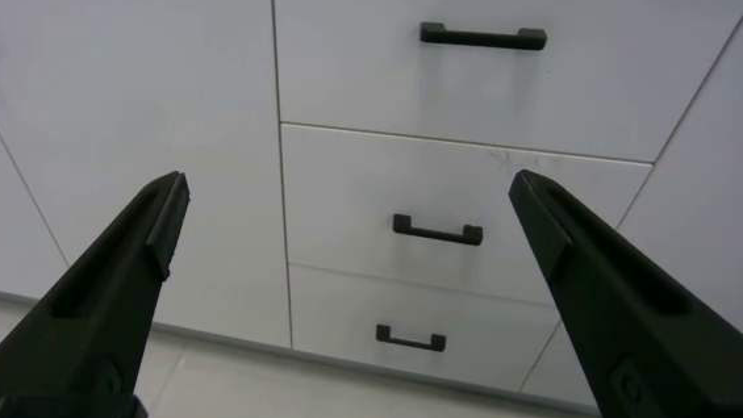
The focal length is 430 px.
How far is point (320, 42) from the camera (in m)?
0.41
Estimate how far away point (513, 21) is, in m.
0.37
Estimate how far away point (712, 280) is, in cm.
48.6
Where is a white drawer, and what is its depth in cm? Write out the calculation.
Position in the image: (496, 330)
Edges: (292, 309), (541, 350)
Size in the image = sqrt((541 - 292)^2 + (350 - 309)^2) = 252 px
Real size ≈ 36.0 cm
Depth = focal length * real size / size in the image = 430 * 36.0 / 252 = 61.4 cm
